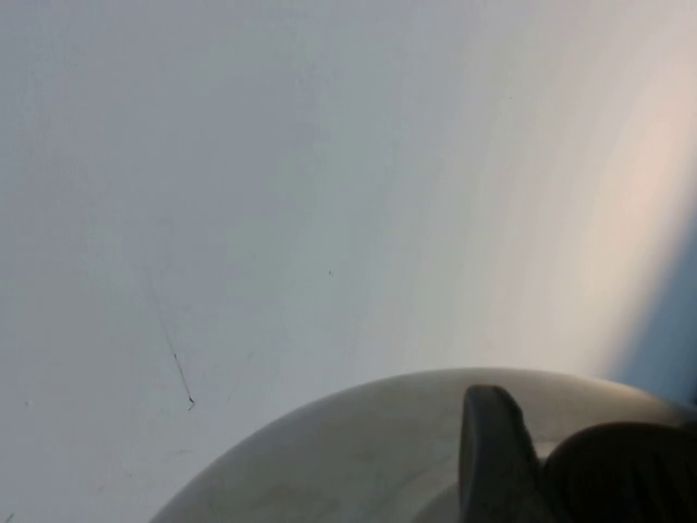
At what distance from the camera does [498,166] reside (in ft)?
1.35

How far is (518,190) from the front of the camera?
0.43m

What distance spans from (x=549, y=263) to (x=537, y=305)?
3.4 cm

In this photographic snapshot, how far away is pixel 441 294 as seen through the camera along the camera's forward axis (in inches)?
17.13

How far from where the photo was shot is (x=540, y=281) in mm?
477

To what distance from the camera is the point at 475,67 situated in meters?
0.37

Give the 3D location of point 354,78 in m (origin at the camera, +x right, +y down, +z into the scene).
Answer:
(0.005, -0.098, 0.338)

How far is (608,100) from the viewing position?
43.1 centimetres

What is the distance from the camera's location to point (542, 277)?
47.5cm

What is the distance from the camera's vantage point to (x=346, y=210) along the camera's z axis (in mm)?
370

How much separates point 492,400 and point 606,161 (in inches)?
15.61

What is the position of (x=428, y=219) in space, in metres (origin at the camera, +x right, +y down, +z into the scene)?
(0.052, -0.031, 0.402)

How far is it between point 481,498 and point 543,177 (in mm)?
386

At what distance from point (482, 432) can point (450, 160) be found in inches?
12.32

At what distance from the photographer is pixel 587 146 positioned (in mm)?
441

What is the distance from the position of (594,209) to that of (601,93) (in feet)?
0.28

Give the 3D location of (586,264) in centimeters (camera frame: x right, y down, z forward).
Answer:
(18.0, -0.5, 49.3)

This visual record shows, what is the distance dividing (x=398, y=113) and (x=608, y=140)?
172 millimetres
